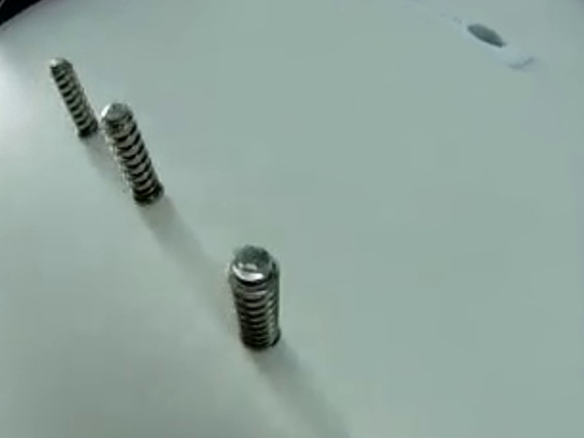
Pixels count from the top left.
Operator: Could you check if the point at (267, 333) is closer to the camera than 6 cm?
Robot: No
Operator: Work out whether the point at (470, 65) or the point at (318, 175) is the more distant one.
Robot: The point at (470, 65)
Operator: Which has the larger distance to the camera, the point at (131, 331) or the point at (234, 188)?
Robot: The point at (234, 188)
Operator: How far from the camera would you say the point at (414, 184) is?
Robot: Around 20.7 cm
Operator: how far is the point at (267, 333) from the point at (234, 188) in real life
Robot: Around 8.6 cm
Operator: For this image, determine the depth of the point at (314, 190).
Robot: Around 20.3 cm
